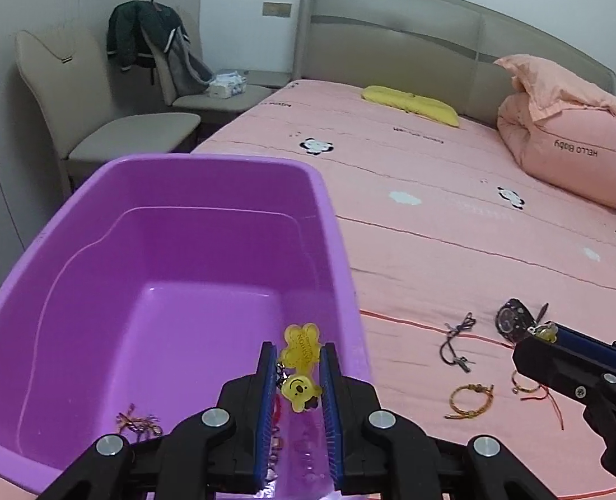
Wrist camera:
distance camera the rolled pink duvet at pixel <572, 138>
0.902 meters
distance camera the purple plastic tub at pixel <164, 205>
0.390 meters
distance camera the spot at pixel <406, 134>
1.167 meters
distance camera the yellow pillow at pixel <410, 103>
1.447 meters
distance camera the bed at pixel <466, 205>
0.780 meters
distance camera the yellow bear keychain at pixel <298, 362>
0.117 meters
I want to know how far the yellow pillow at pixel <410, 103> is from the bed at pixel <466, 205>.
0.882 meters
